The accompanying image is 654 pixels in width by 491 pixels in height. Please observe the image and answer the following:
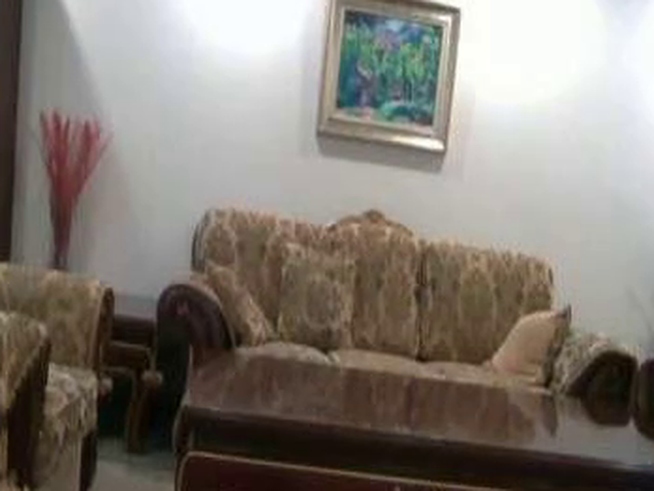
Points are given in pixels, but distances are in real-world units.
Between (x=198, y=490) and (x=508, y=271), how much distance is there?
2444 millimetres

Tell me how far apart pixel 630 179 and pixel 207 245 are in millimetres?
2644

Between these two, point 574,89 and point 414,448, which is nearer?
point 414,448

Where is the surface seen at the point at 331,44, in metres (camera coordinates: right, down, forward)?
(0.014, -0.901, 3.778)

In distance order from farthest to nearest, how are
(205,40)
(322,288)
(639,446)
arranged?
(205,40), (322,288), (639,446)

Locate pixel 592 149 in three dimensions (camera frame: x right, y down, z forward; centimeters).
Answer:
(162.3, -43.4, 401.7)

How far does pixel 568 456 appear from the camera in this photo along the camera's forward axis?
5.839ft

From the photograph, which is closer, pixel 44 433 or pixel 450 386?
pixel 44 433

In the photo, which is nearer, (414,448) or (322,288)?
(414,448)

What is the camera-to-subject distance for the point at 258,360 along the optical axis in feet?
7.898

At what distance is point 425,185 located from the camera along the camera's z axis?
3.875m

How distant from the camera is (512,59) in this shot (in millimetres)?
3945

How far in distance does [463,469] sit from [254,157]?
2.322 m

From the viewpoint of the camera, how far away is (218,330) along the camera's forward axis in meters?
2.806

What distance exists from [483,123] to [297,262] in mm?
1403

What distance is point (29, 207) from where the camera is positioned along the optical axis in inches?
139.54

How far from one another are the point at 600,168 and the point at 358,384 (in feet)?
8.113

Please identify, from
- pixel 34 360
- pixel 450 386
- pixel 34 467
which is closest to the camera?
pixel 34 360

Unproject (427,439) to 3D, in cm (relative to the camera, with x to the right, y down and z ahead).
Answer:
(27.8, 40.7, 172.0)

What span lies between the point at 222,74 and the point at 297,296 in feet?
3.801

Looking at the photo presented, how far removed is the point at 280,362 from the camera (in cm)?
240.8

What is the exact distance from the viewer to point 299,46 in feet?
12.346

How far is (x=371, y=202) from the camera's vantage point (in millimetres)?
3827
